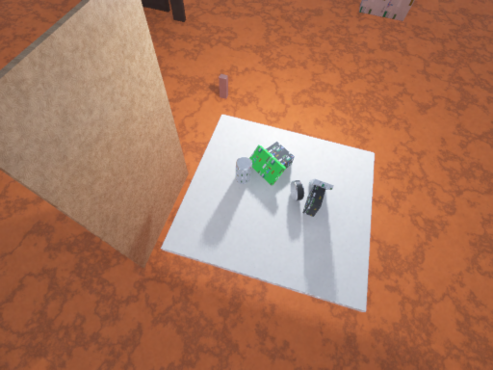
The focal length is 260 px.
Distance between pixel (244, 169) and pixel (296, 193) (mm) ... 231mm
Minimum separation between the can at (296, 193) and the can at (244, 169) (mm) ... 174mm
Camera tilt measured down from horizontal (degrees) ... 61°
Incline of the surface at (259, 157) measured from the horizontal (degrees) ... 50°
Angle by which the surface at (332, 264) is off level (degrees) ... 0°
